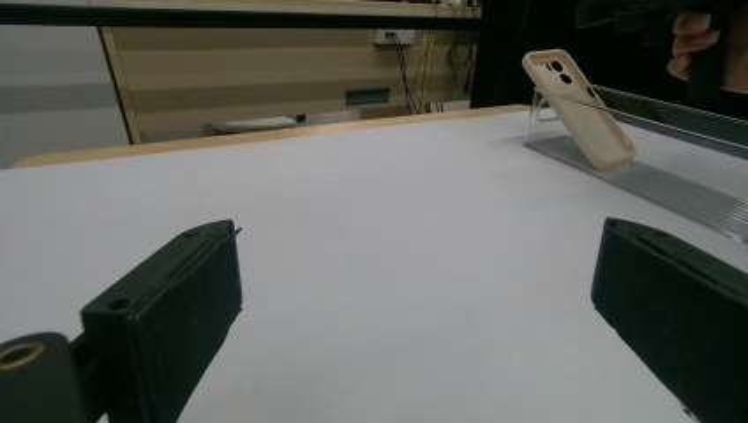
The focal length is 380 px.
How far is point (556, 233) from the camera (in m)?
0.311
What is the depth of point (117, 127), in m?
1.264
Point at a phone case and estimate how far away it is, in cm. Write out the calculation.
Location: (554, 73)
Endpoints: (539, 52), (619, 164)
Span in the image = √((619 − 539)² + (164 − 52)²) = 138 px
True span ≈ 17.1 cm
Distance from the camera = focal length × true span / span in the image = 380 × 17.1 / 138 = 47.1 cm
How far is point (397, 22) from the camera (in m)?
1.232
